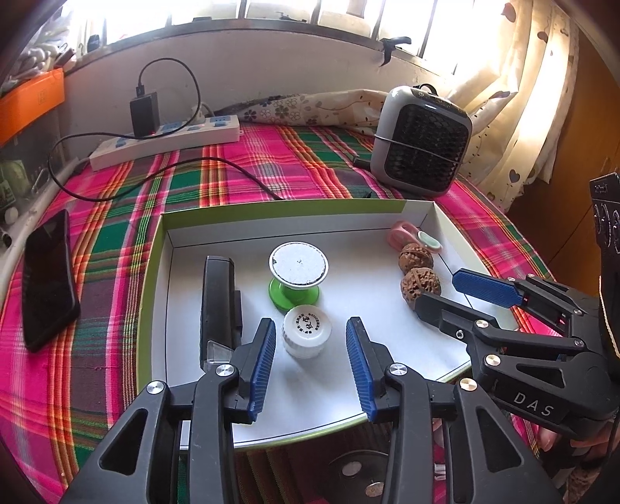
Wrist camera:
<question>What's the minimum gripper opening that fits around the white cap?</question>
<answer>25 mm</answer>
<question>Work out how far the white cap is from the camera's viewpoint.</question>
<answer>123 mm</answer>
